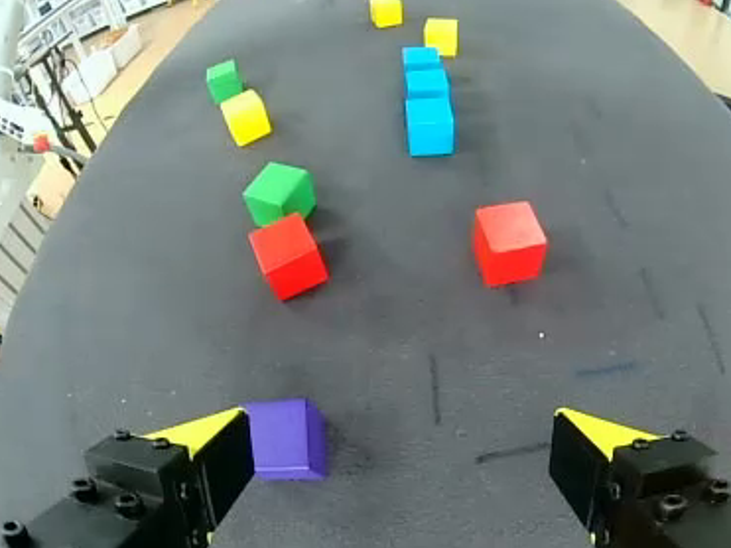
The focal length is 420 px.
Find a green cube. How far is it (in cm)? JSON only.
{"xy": [278, 194], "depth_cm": 22.8}
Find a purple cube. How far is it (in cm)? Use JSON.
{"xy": [288, 426], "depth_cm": 15.1}
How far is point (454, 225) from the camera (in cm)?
24.7
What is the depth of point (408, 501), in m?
0.160
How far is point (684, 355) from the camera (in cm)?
19.0
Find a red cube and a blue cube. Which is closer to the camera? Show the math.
Red cube: at (511, 245), depth: about 19.9 cm
Blue cube: at (432, 127), depth: about 26.5 cm
Compare the depths: 19.9 < 26.5
Answer: red cube
